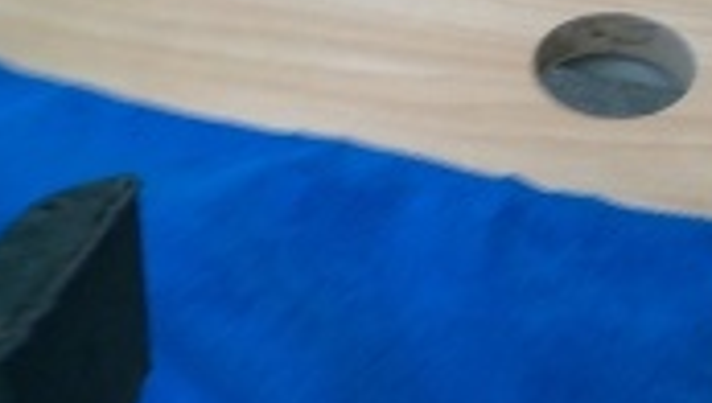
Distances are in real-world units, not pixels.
point (549, 10) distance from point (471, 232)	9.9 cm.
depth to point (537, 322)	22.2 cm.
distance camera to point (92, 281)	8.3 cm.
shallower of point (166, 145) and point (43, 351)	Point (43, 351).
point (471, 232) depth from viewpoint	24.3 cm.
